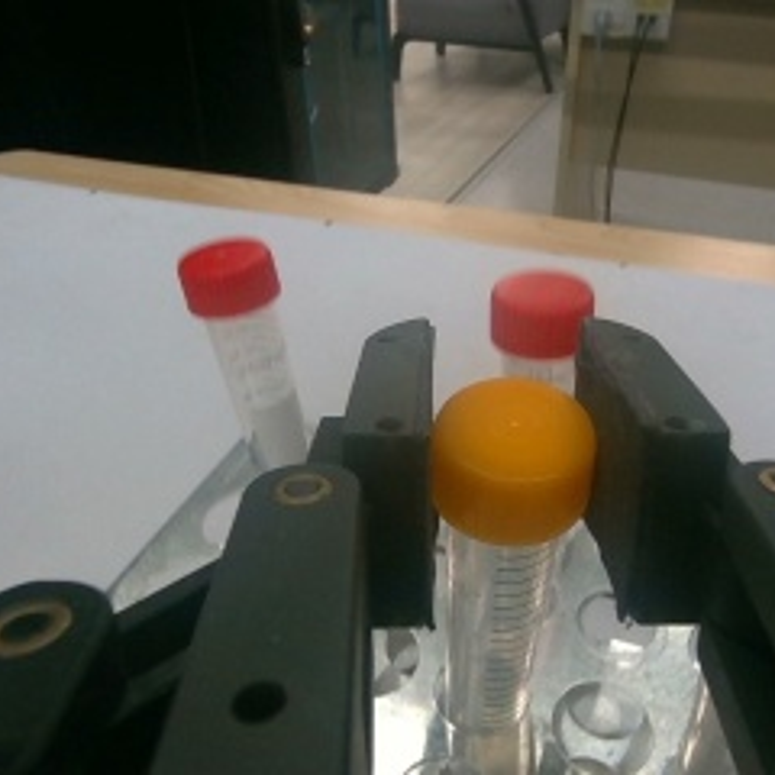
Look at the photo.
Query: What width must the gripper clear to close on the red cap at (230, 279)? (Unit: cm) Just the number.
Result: 2
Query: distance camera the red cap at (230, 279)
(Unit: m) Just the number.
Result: 0.15
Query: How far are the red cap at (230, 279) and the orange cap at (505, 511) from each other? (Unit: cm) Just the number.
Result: 9
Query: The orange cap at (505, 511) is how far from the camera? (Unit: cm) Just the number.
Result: 8
